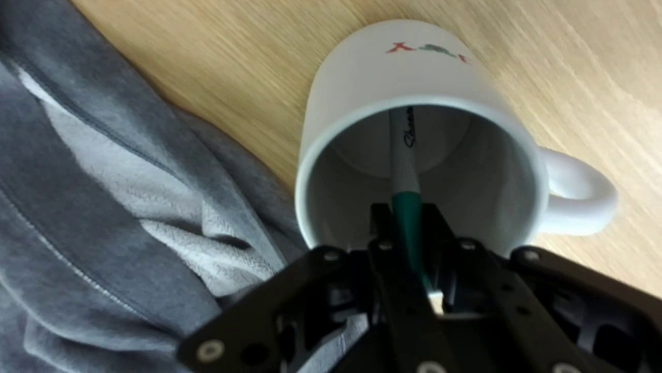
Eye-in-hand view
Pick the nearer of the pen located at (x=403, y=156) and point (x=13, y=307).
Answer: Between point (x=13, y=307) and the pen located at (x=403, y=156), the nearer to the camera turns out to be the pen located at (x=403, y=156).
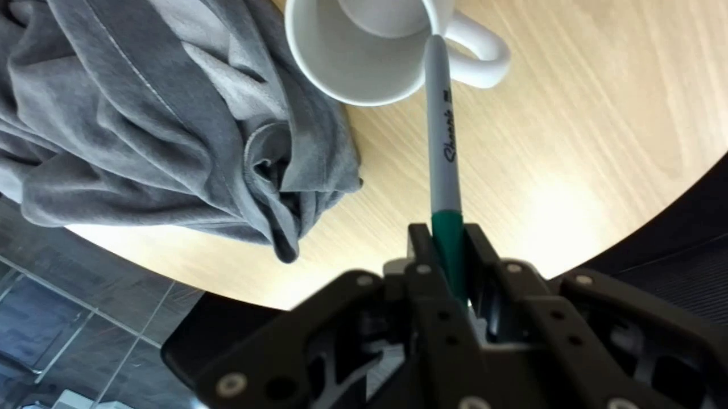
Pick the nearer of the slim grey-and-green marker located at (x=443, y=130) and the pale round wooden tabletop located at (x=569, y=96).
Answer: Between the pale round wooden tabletop located at (x=569, y=96) and the slim grey-and-green marker located at (x=443, y=130), the nearer to the camera turns out to be the slim grey-and-green marker.
